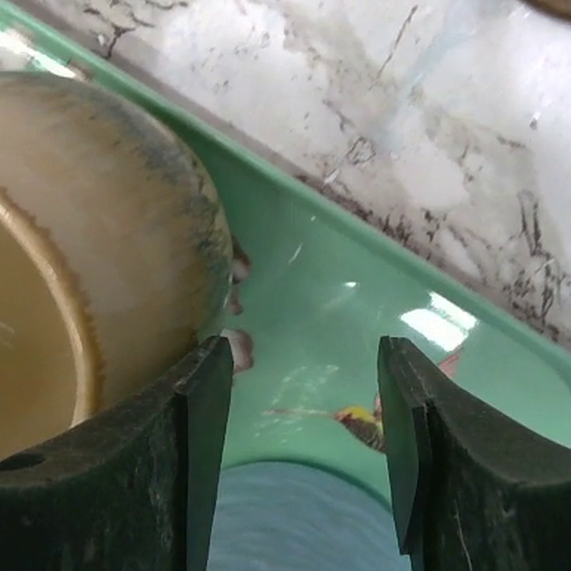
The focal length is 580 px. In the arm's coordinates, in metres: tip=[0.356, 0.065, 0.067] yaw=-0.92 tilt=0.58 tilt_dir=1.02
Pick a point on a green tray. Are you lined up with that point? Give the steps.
Green tray: pixel (333, 286)
Going straight down, the gripper lands at: (342, 279)
Offset right in the picture ≈ -0.003 m
Offset up in the picture ≈ -0.003 m
Picture right, in the arm's axes = (cos(yaw), sin(yaw)) = (cos(-0.92), sin(-0.92)) = (0.606, -0.796)
Picture up, in the arm's axes = (-sin(yaw), cos(yaw)) = (0.796, 0.606)
Move = offset right × picture right + offset up × picture up = -0.003 × (0.606, -0.796) + (-0.003) × (0.796, 0.606) = (-0.004, 0.001) m
Goal = tip + move = (0.356, 0.065) + (-0.004, 0.001) = (0.352, 0.066) m
Distance to move = √((-0.004)² + 0.001²) = 0.004 m
Lined up (within 0.02 m)? 0.004 < 0.02, so yes
